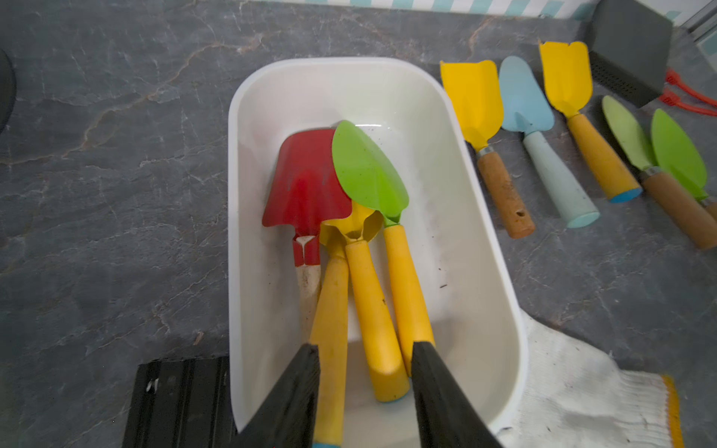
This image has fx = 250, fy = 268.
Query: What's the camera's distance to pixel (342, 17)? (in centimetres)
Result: 30.6
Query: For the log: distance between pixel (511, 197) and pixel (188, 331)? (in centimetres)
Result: 28.1
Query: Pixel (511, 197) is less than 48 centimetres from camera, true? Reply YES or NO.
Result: YES.
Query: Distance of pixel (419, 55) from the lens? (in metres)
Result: 0.305
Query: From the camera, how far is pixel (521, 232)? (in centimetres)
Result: 21.7
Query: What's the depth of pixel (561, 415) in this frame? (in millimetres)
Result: 191
